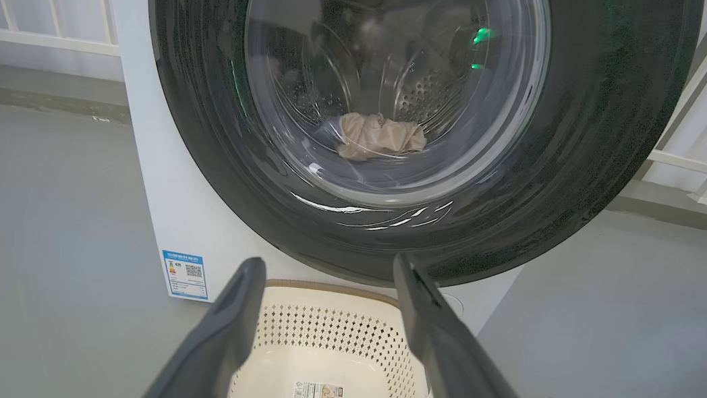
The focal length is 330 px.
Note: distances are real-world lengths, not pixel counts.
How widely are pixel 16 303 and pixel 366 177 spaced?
25.30 inches

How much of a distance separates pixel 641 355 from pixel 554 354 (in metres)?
0.225

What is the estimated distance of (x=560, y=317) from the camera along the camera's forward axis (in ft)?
2.493

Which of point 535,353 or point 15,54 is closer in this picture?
point 535,353

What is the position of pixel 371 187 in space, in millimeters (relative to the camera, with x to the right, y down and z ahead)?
(24, -16, 452)

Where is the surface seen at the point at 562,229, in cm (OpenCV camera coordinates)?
(21.4, 3.1, 34.2)

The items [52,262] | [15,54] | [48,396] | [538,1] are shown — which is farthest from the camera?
[15,54]

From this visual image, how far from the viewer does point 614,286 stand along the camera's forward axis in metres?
0.902

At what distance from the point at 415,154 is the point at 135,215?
0.663 m

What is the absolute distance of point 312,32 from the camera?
1.313 feet

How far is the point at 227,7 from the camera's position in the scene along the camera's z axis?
1.114 feet

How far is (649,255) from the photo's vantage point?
3.544 feet

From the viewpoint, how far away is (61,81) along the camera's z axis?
41.75 inches

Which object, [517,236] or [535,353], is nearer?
[517,236]

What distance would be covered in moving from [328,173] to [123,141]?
89.1cm

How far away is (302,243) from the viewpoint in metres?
0.436

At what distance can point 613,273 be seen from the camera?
0.951 metres

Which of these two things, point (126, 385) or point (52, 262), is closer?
point (126, 385)

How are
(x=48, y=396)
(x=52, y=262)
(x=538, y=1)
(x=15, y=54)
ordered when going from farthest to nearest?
(x=15, y=54)
(x=52, y=262)
(x=48, y=396)
(x=538, y=1)

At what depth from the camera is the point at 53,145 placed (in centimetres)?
89.9

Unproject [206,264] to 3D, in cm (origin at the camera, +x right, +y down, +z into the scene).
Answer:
(-24.5, 11.0, 53.2)

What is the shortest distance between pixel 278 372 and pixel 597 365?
0.632 meters

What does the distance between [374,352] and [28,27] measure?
143.9 cm
